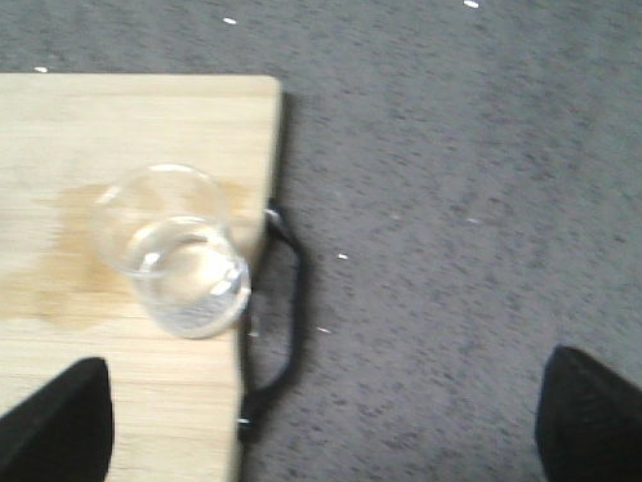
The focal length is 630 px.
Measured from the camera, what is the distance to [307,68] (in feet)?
1.242

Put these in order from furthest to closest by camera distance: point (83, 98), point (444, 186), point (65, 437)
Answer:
1. point (83, 98)
2. point (444, 186)
3. point (65, 437)

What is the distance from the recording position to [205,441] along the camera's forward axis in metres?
0.245

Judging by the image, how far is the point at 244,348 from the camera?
0.930 feet

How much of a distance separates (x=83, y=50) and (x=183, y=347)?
23.0 centimetres

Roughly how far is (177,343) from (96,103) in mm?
156

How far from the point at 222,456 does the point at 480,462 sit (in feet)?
0.330

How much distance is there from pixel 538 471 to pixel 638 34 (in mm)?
270

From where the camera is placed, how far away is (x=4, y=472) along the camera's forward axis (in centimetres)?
7.9

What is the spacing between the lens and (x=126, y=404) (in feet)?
0.839

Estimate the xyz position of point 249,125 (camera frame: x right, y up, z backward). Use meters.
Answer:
(-0.038, 0.061, -0.332)

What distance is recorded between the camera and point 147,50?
0.396m

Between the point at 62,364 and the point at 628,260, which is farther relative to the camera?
the point at 628,260

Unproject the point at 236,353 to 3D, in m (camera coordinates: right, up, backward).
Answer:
(-0.035, -0.047, -0.265)

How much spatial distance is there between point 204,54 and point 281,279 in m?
0.169

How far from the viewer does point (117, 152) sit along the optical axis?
12.90 inches

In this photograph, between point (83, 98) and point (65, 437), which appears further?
point (83, 98)

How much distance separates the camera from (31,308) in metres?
0.282

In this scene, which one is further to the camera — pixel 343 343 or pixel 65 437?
pixel 343 343

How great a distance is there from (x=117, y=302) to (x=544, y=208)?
20.8 cm

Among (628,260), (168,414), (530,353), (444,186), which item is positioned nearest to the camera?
(168,414)

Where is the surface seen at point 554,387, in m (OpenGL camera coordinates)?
(0.040, -0.025, -0.109)

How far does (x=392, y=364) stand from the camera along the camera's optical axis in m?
0.275
